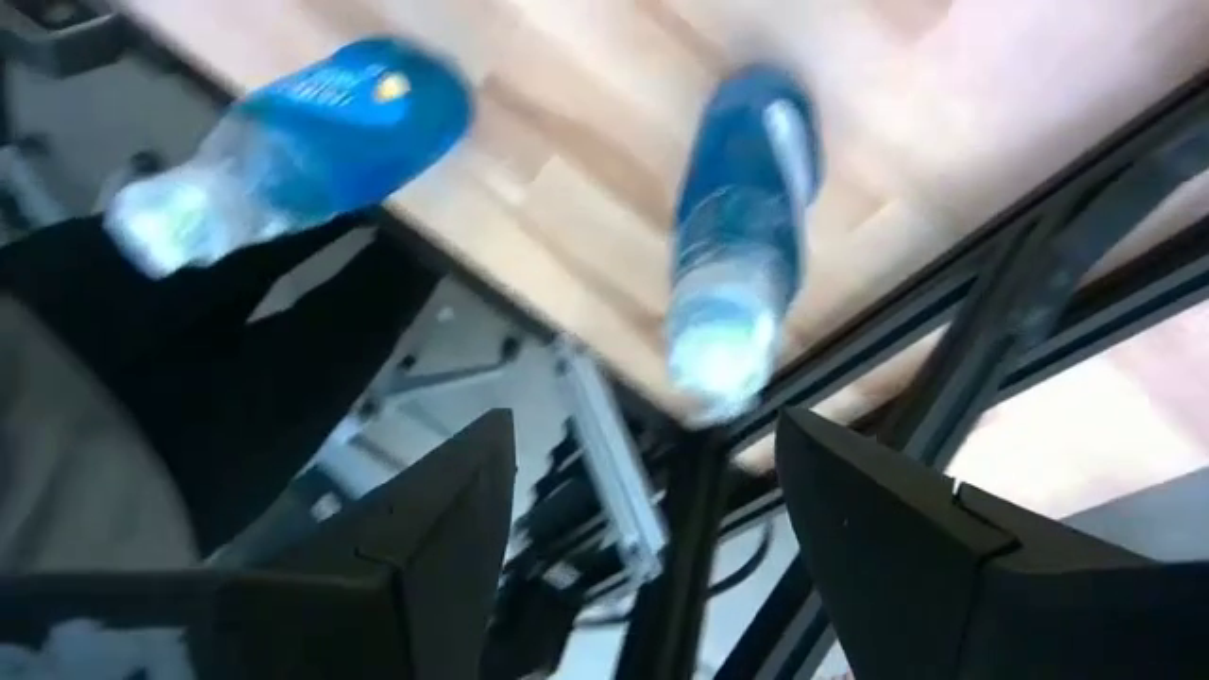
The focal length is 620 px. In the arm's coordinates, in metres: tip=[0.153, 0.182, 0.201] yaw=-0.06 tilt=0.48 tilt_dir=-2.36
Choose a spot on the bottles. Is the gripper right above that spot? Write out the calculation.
Bottles: at (728, 284)
Where the gripper would land: (739, 215)
Offset right in the image ≈ 0.002 m
Offset up in the image ≈ -0.006 m
Image right, in the arm's axes = (cos(yaw), sin(yaw)) = (cos(-0.06), sin(-0.06)) = (0.998, -0.060)
Image up, in the arm's axes = (-sin(yaw), cos(yaw)) = (0.060, 0.998)
Move = offset right × image right + offset up × image up = 0.002 × (0.998, -0.060) + (-0.006) × (0.060, 0.998) = (0.002, -0.006) m
Target = tip + move = (0.153, 0.182) + (0.002, -0.006) = (0.155, 0.176) m
Length of the move = √(0.002² + (-0.006)²) = 0.006 m
Lined up (within 0.02 m)? 0.006 < 0.02, so yes
